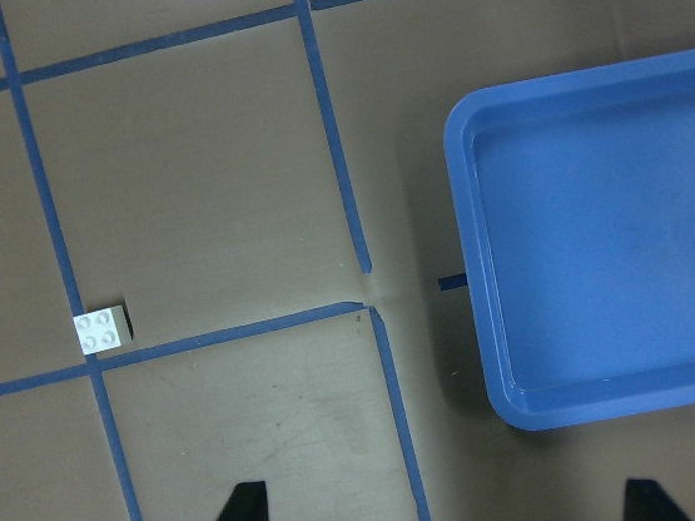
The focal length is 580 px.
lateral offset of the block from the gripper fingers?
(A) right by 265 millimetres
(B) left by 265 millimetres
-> (B) left by 265 millimetres
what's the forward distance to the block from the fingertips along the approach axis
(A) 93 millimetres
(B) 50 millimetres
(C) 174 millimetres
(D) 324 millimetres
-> (D) 324 millimetres
